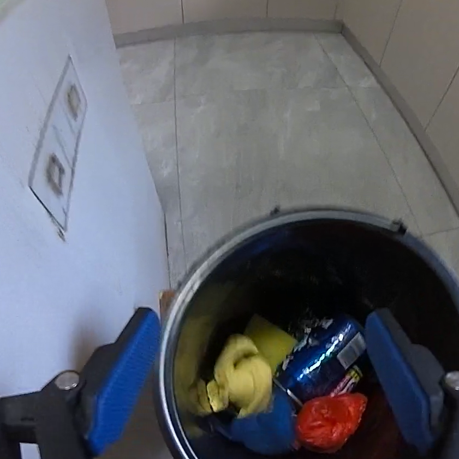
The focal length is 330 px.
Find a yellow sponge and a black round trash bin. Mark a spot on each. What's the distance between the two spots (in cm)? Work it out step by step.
Yellow sponge: at (269, 338), depth: about 37.4 cm
Black round trash bin: at (455, 294), depth: about 23.0 cm
Offset in the image plane: about 16.4 cm
Depth offset = 37.4 - 23.0 = 14.4 cm
Total distance = sqrt(offset in the image plane^2 + depth offset^2) = sqrt(16.4^2 + 14.4^2) = 21.8 cm
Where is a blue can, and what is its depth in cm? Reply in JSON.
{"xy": [323, 354], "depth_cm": 34.2}
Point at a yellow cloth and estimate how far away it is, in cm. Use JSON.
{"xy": [239, 373], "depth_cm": 31.7}
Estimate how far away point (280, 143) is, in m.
1.201
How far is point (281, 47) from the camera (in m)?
1.540
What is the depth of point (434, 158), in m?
1.166
